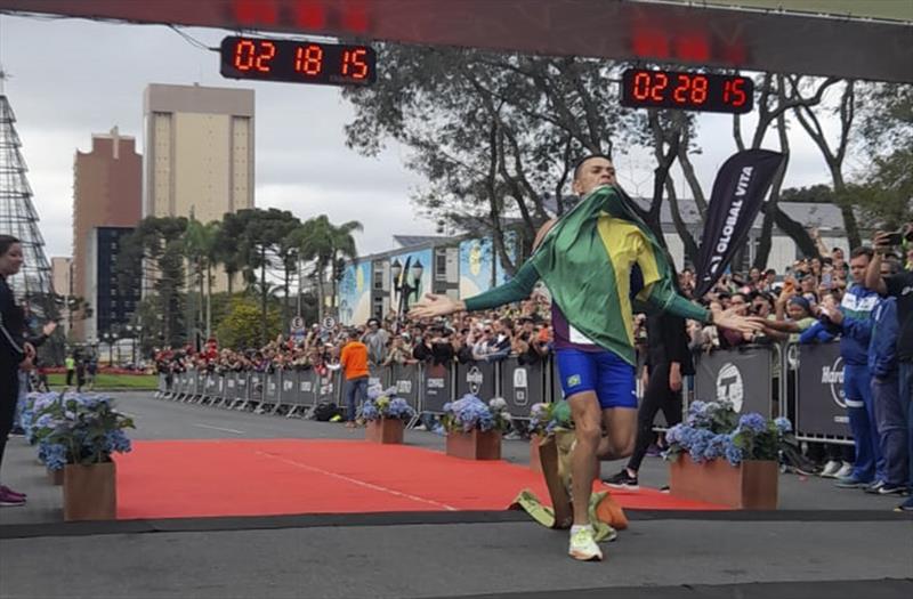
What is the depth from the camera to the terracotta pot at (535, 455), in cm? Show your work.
Opposite edges: (536, 434), (535, 470)
Real size across the line of sight ≈ 34.0 cm
Apparent size = √((536 − 535)² + (470 − 434)²) = 36 px
Focal length ≈ 1270 px
Distance = focal length × real size / apparent size = 1270 × 34.0 / 36 = 1199.4 cm
